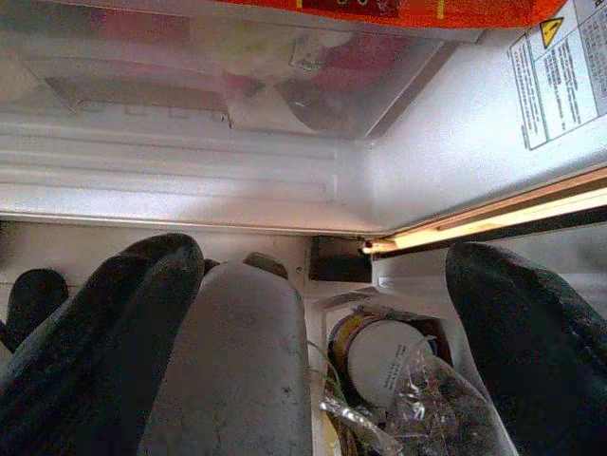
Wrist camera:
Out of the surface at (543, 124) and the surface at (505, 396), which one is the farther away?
the surface at (543, 124)

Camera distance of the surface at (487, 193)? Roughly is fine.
~26 centimetres

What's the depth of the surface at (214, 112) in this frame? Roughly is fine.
~44 centimetres

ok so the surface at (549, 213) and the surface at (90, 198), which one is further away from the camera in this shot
the surface at (90, 198)

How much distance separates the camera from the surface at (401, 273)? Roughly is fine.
~43 centimetres

